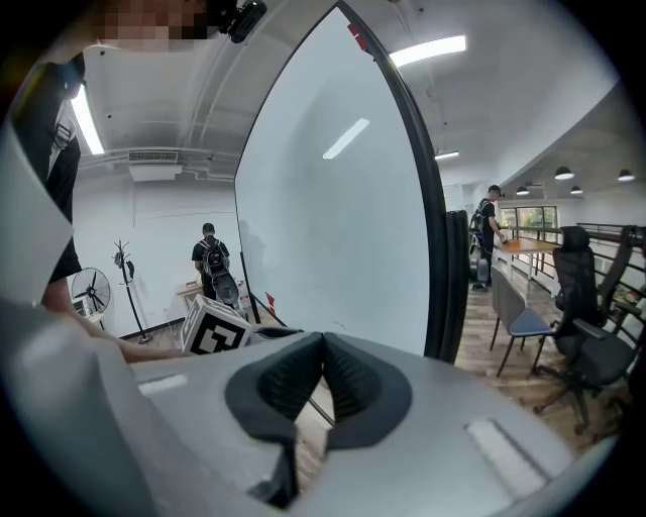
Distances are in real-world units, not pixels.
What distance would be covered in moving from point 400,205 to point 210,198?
3.98 meters

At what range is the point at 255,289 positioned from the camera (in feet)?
2.96

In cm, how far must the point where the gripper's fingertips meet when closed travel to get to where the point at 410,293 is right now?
12.9

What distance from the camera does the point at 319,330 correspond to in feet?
1.18

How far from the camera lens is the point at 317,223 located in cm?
29.0

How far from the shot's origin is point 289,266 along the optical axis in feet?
1.41

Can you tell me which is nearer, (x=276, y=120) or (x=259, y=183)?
(x=276, y=120)

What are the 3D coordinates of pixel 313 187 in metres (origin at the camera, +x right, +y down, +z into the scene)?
(-0.021, -0.137, 0.280)

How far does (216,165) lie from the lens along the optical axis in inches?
97.39

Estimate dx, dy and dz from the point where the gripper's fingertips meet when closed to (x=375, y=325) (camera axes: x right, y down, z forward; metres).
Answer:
(0.088, 0.053, 0.113)

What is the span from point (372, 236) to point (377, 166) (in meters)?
0.09

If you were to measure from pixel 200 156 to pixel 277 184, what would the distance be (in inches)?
129.09

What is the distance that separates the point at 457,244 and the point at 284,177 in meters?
0.40

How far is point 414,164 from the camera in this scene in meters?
0.14

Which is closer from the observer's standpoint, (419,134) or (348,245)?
(419,134)

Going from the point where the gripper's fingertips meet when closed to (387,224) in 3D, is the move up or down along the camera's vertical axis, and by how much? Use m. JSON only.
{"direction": "up", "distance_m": 0.094}

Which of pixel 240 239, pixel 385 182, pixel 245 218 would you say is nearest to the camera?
pixel 385 182

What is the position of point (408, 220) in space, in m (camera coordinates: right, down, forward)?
(0.095, -0.042, 0.157)

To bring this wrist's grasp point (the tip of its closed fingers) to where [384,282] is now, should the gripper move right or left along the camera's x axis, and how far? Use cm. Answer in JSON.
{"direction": "right", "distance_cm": 8.8}

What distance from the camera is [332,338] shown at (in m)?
0.09

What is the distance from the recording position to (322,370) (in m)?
0.10

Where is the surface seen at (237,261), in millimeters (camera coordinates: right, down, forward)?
(-2009, 74, 3250)

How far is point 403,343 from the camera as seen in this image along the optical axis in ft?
0.60

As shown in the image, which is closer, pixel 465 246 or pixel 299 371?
pixel 299 371

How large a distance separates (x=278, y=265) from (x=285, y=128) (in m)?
0.41

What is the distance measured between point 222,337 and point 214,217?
376.2 cm

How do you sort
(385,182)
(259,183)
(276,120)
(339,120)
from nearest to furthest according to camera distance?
(385,182) → (339,120) → (276,120) → (259,183)
